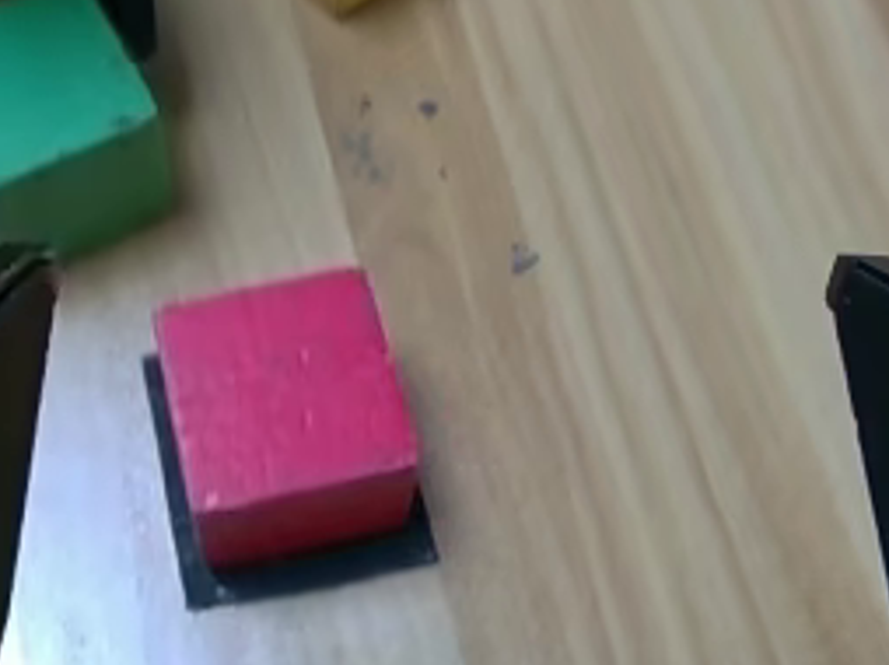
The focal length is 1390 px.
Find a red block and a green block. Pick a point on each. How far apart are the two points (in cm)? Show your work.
Red block: pixel (288, 407), depth: about 24.1 cm
Green block: pixel (40, 106), depth: about 27.0 cm
Offset across the image: about 7.4 cm
Depth offset = 27.0 - 24.1 = 2.9 cm
Distance = sqrt(offset across the image^2 + depth offset^2) = sqrt(7.4^2 + 2.9^2) = 7.9 cm
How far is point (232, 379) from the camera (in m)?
0.243
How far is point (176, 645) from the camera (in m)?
0.259
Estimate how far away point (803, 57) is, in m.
0.326
